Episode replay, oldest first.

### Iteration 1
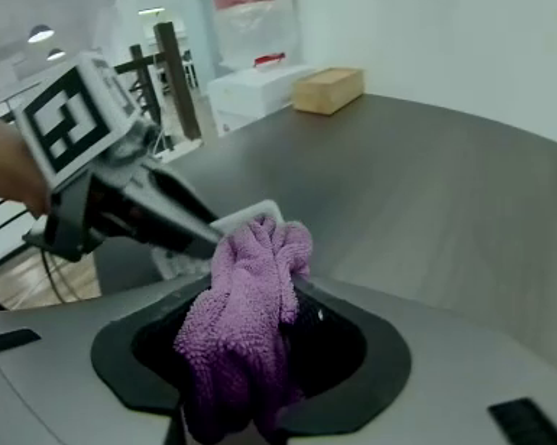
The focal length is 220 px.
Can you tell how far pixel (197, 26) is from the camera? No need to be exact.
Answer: ~294 cm

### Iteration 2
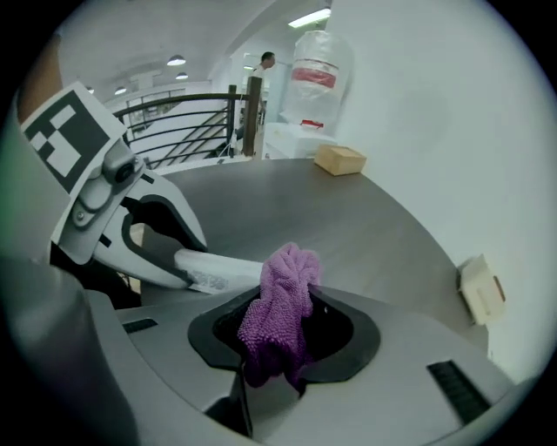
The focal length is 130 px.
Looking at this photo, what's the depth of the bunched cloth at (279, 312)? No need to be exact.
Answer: ~7 cm
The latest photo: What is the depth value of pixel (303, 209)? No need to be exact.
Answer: ~29 cm
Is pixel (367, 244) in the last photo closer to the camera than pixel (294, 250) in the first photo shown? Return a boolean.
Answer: false
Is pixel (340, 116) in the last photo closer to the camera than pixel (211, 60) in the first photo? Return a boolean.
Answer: true
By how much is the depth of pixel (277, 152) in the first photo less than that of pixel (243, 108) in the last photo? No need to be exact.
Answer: 106 cm
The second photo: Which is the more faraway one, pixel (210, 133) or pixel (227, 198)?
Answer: pixel (210, 133)
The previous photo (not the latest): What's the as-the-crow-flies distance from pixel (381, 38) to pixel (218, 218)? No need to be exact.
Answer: ~66 cm
